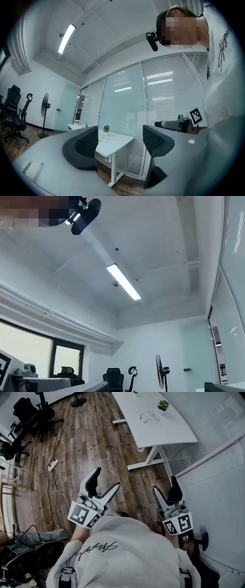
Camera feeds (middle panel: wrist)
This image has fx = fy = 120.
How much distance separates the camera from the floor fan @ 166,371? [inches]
Roughly 81.9 inches.
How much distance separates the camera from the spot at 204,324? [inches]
Roughly 108.8 inches.
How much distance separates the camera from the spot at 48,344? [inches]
Roughly 104.3 inches.
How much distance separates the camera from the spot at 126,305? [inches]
Roughly 176.1 inches.
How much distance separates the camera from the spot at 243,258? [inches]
Roughly 30.1 inches.
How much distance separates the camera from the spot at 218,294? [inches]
Roughly 65.0 inches.
